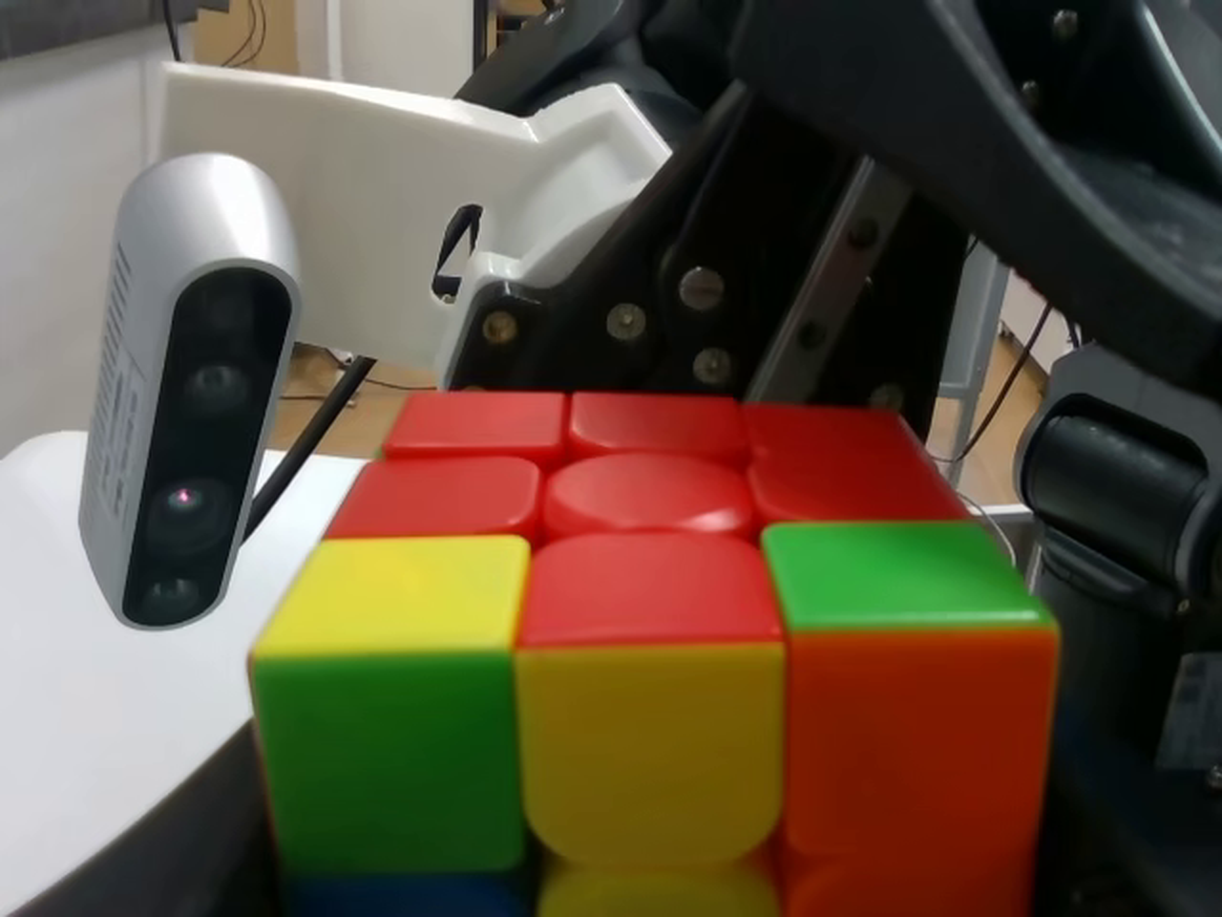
approx. length of the cube @ 379,663 (mm) = 25
the cube @ 379,663 real width (mm) = 17
